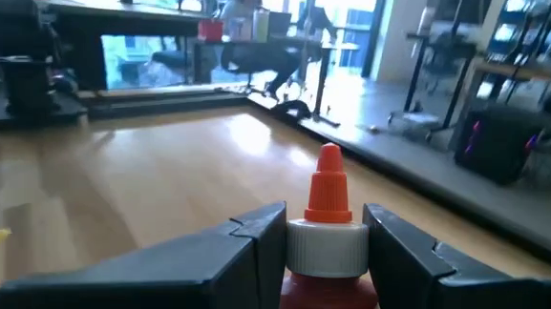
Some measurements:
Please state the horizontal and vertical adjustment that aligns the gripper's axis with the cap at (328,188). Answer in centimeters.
0.1 cm left, then 1.3 cm up

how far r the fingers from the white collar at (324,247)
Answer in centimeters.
approximately 2.2 cm

